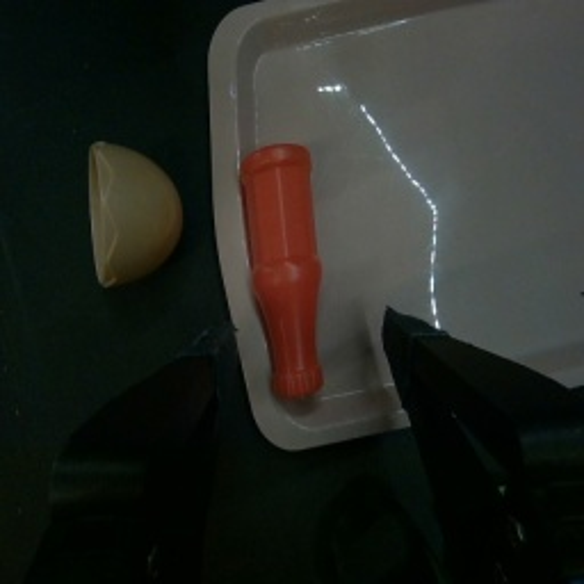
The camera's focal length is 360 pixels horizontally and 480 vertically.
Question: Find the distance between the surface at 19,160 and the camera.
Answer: ~0.168 metres

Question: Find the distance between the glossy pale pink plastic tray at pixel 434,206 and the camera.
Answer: ~0.170 metres

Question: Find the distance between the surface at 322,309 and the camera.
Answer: ~0.166 metres

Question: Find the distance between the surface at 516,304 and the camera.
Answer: ~0.168 metres

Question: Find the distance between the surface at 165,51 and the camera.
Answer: ~0.173 metres

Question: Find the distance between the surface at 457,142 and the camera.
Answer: ~0.172 metres

